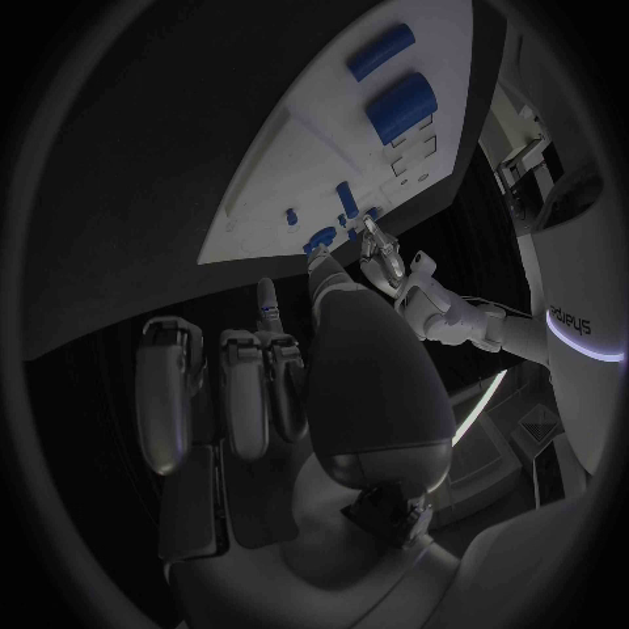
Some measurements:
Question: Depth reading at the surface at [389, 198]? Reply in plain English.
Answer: Somewhere near 309 millimetres.

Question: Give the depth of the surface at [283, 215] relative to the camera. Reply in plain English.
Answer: That's 213 millimetres.

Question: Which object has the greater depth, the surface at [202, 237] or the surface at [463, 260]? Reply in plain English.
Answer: The surface at [463, 260], by depth.

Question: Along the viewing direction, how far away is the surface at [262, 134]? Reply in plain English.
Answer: The depth is 111 millimetres.

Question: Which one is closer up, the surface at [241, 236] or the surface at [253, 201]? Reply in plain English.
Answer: The surface at [253, 201] sits closer.

